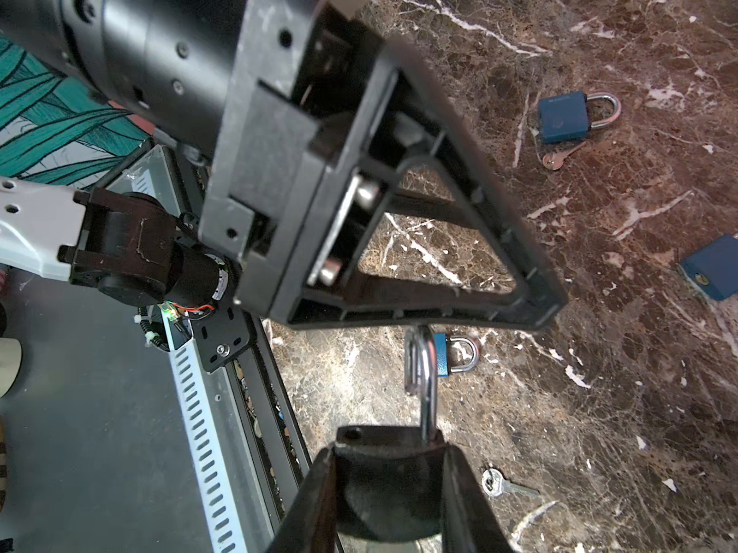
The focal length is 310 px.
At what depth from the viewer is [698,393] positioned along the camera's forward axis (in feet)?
0.709

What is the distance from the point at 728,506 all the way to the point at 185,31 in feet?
1.236

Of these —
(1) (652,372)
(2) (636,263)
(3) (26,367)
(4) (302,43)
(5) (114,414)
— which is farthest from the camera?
(3) (26,367)

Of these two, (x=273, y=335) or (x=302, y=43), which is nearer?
(x=302, y=43)

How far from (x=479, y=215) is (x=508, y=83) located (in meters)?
0.357

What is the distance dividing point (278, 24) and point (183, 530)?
0.437m

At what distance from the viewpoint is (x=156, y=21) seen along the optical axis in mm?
86

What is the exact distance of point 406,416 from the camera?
0.932 feet

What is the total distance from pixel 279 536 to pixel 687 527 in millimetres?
300

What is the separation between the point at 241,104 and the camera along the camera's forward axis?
0.070m

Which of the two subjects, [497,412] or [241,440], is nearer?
[497,412]

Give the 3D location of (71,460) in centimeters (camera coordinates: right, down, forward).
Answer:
(-37.9, 22.0, 40.9)

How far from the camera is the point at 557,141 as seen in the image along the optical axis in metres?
0.301

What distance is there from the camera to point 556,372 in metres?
0.252

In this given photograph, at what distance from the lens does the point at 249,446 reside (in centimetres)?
33.1

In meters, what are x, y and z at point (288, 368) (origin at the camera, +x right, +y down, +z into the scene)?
(-0.086, 0.095, 0.341)

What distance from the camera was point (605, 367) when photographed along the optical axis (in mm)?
241
